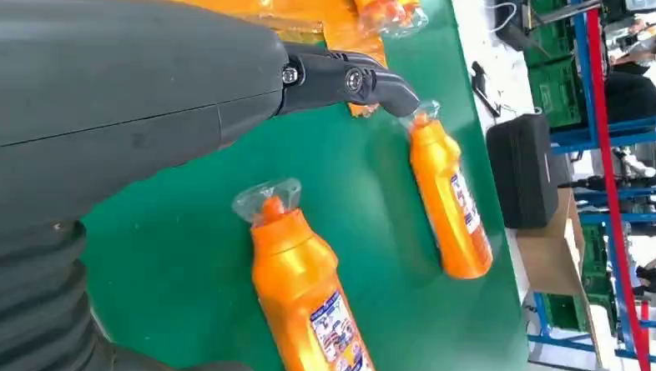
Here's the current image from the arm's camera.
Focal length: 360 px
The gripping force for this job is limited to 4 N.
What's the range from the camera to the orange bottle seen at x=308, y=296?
29.0 cm.
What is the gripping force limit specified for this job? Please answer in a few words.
4 N
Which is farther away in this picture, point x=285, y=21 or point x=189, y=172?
Point x=285, y=21.
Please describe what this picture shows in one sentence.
A dark robotic gripper extends over a green surface on which orange bottles with clear plastic over their tops are lying, with shelving and green crates in the background.
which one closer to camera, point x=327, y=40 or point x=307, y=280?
Point x=307, y=280.
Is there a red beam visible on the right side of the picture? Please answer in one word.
Yes
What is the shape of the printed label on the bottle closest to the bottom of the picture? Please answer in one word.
Rectangular
